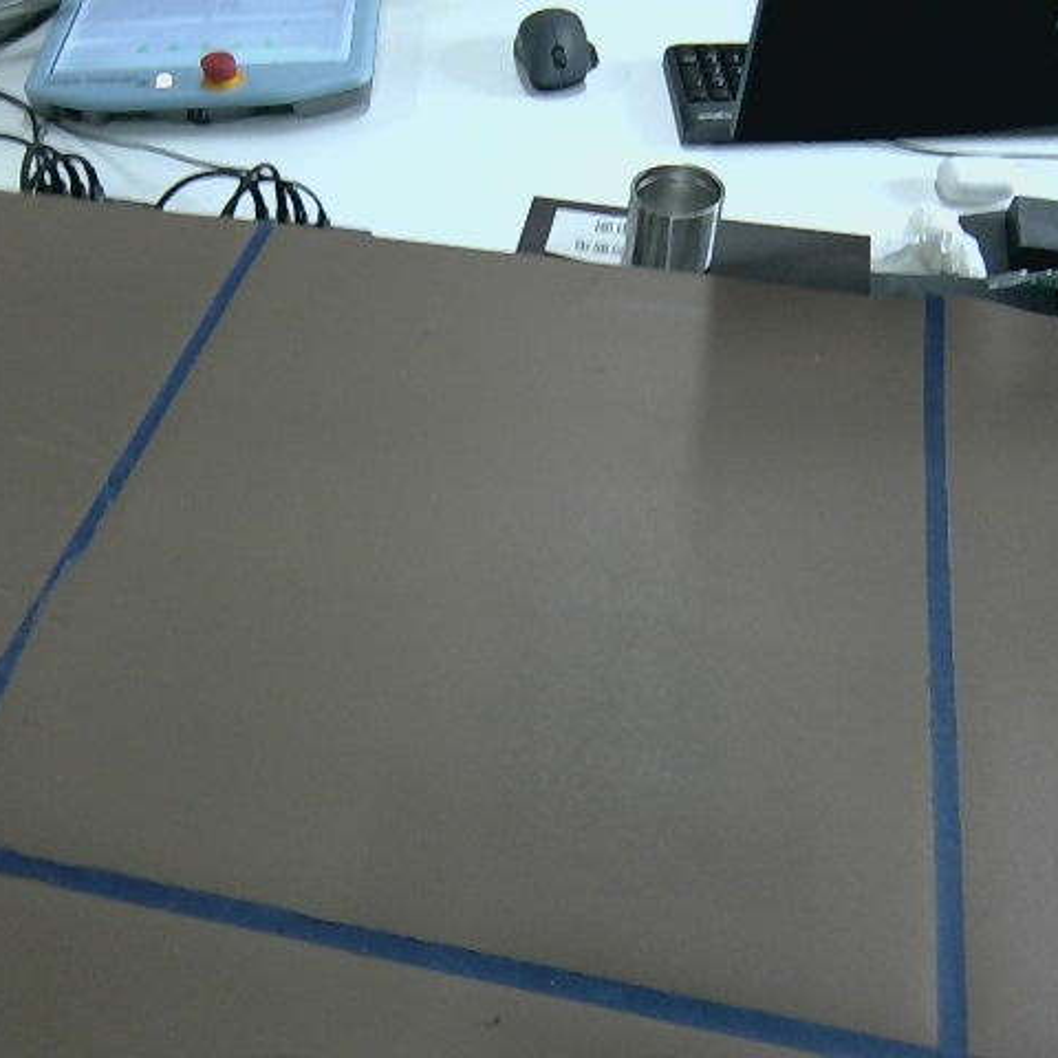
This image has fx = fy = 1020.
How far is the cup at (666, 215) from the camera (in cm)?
60.3
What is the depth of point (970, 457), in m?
0.510
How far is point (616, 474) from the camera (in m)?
0.506
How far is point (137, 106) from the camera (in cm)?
84.5
